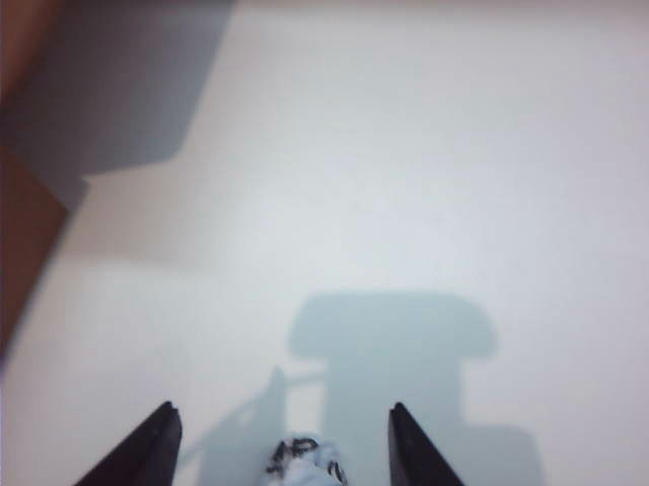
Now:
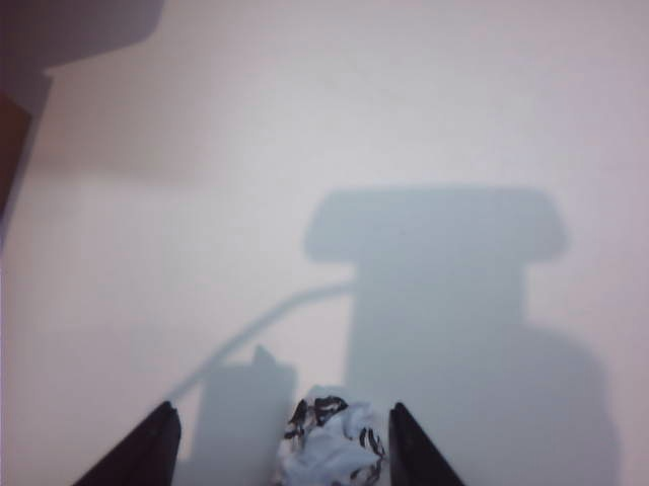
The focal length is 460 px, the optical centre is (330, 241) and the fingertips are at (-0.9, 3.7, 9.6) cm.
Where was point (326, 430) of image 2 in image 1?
[302, 461]
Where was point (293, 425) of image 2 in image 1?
[273, 462]
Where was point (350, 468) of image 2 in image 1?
out of view
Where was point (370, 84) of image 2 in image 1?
[346, 203]
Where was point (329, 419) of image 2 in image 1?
[303, 455]
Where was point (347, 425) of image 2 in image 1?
[318, 459]
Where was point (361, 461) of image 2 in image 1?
[329, 485]
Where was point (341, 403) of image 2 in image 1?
[313, 443]
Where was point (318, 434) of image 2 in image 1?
[296, 463]
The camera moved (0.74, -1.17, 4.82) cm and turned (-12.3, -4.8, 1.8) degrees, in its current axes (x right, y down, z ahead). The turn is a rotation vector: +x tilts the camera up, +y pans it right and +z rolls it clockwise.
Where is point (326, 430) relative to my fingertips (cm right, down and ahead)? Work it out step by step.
In image 1: (302, 461)
Lens distortion: small
Corrected for the turn = (302, 461) rotated by (12.3, 4.8, -1.8) degrees = (346, 349)
Parallax in y = 349 - 430 = -81 px
Pixels from centre = 349 - 241 = 108 px
Depth = (focal length × move down - pixels from centre × move ahead) / parallax = (460 × (-1.17) - 108 × 4.82) / (-81) = (-538.2 - 520.56) / (-81) = -1058.76 / (-81) = 13.1 cm
Right of the camera = (x - centre x) × depth / focal length = (326 - 330) × 13.1 / 460 = -0.1 cm
Down from the camera = (y - centre y) × depth / focal length = (430 - 241) × 13.1 / 460 = 5.4 cm
From the fingertips = (right, down, depth) - fingertips = (-0.1, 5.4, 13.1) - (-0.9, 3.7, 9.6) = (0.8, 1.7, 3.5) cm
Would closing now pinch that exact spot? no
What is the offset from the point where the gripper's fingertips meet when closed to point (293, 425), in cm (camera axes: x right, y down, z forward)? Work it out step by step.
In image 1: (273, 462)
Lens distortion: small
Corrected for the turn = (273, 462) rotated by (12.3, 4.8, -1.8) degrees = (320, 350)
Parallax in y = 350 - 425 = -75 px
Pixels from centre = 350 - 241 = 109 px
Depth = (focal length × move down - pixels from centre × move ahead) / parallax = (460 × (-1.17) - 109 × 4.82) / (-75) = (-538.2 - 525.38) / (-75) = -1063.58 / (-75) = 14.2 cm
Right of the camera = (x - centre x) × depth / focal length = (293 - 330) × 14.2 / 460 = -1.1 cm
Down from the camera = (y - centre y) × depth / focal length = (425 - 241) × 14.2 / 460 = 5.7 cm
From the fingertips = (right, down, depth) - fingertips = (-1.1, 5.7, 14.2) - (-0.9, 3.7, 9.6) = (-0.2, 2.0, 4.6) cm
Would closing now pinch that exact spot? no
